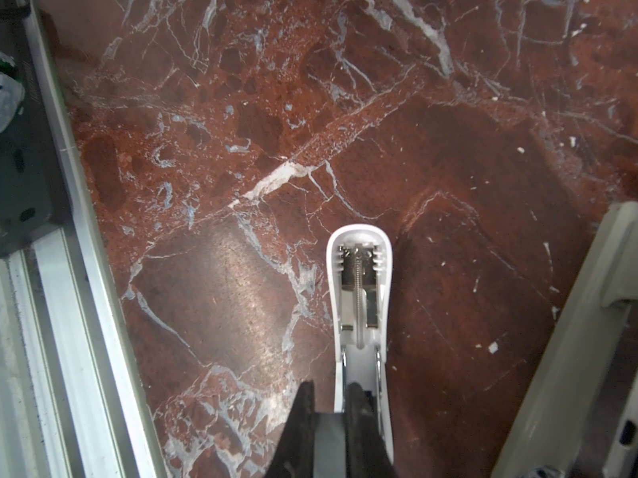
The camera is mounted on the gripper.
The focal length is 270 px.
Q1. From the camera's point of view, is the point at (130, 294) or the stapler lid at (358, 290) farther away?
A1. The point at (130, 294).

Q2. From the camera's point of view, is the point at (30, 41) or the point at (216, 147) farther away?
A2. The point at (30, 41).

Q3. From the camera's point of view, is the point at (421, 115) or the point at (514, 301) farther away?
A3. The point at (421, 115).

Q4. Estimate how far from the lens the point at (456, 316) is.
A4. 134 millimetres.

